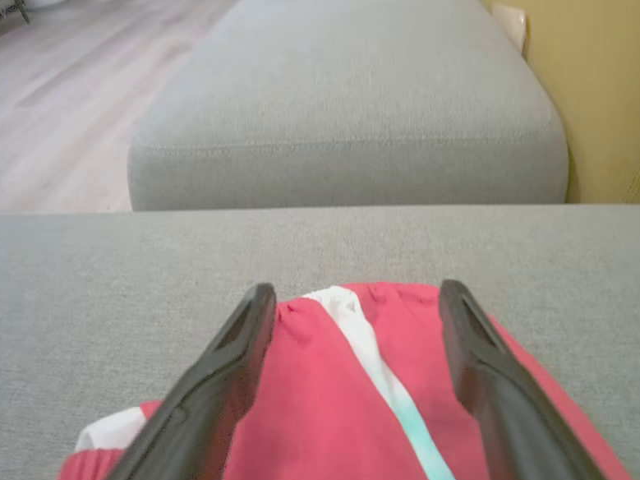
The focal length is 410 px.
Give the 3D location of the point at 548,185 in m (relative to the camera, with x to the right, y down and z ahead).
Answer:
(0.273, -0.066, 0.469)

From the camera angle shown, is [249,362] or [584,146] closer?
[249,362]

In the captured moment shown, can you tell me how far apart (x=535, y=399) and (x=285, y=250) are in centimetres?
22.4

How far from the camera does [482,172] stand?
456 millimetres

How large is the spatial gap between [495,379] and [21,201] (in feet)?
4.171

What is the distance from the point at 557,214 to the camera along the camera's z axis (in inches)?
11.78

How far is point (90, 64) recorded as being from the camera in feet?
5.915

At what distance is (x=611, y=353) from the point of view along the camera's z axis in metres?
0.192

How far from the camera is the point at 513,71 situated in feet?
1.751

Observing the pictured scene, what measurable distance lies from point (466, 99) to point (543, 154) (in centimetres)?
11.1

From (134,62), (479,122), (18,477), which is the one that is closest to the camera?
(18,477)

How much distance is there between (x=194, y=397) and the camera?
0.240 ft

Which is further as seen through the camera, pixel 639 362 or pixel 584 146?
pixel 584 146

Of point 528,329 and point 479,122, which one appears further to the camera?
point 479,122

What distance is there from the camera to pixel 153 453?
0.205ft

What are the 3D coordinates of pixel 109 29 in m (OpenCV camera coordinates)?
(-1.077, -1.082, 2.193)

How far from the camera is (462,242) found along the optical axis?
27.3cm

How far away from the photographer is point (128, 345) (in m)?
0.227

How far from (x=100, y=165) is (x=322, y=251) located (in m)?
1.087

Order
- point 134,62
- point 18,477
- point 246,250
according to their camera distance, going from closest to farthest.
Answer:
point 18,477, point 246,250, point 134,62

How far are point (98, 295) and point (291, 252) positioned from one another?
12.3 cm

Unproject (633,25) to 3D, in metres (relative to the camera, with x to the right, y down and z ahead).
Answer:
(0.308, -0.213, 0.379)

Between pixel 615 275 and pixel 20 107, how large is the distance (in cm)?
188.7
